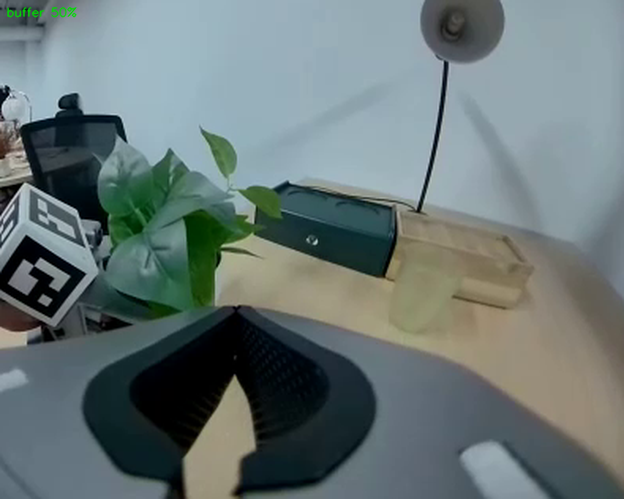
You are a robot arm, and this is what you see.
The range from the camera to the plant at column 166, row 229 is 13.1 cm.
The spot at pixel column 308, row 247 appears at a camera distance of 42.0 cm.
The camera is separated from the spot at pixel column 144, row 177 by 15.0 cm.
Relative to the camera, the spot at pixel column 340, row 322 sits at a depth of 31.3 cm.
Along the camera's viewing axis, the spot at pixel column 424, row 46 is 57.1 cm out.
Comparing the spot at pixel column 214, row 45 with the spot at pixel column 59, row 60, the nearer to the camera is the spot at pixel column 214, row 45.
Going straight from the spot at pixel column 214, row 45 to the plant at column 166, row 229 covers 108.7 cm.
